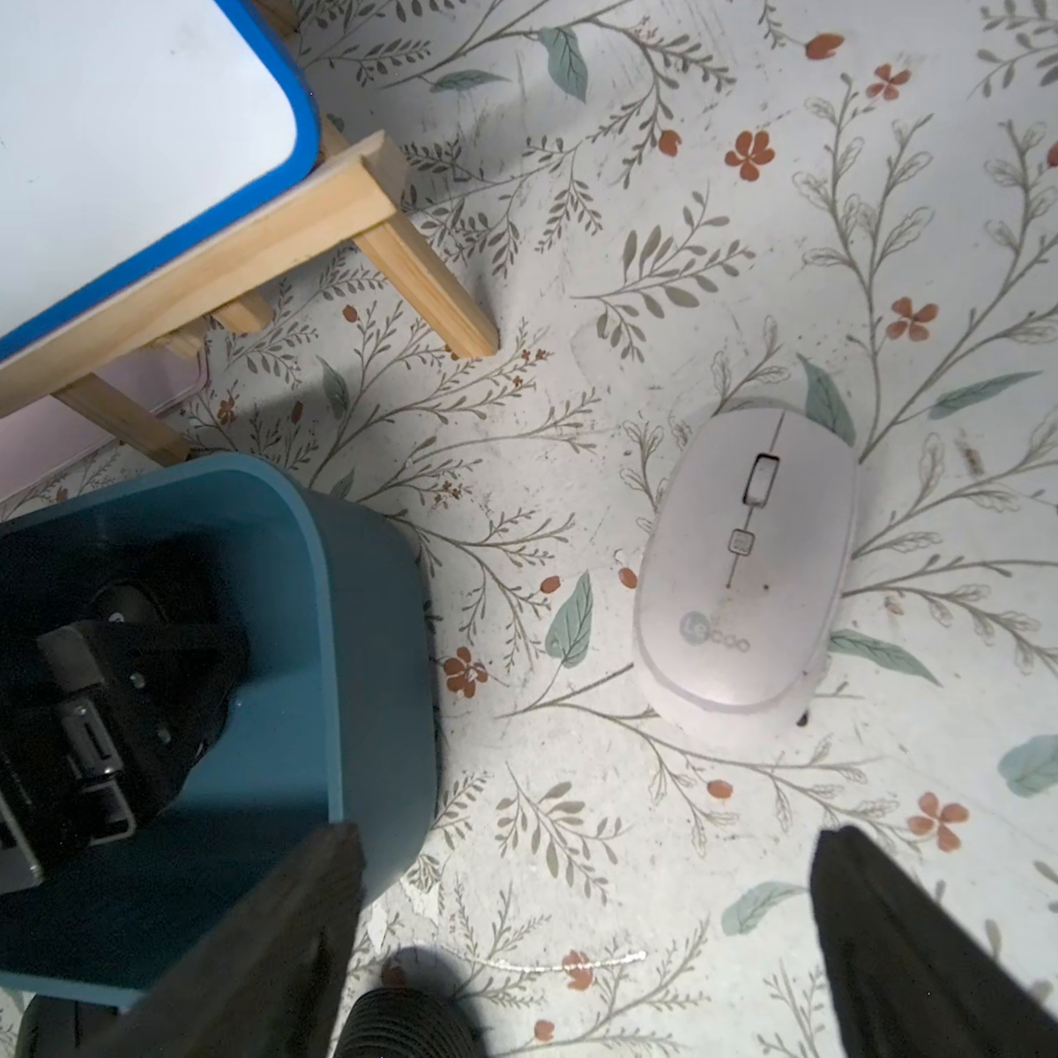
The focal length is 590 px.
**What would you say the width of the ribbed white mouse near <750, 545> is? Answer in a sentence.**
Measured across, the ribbed white mouse near <750, 545> comes to 58 mm.

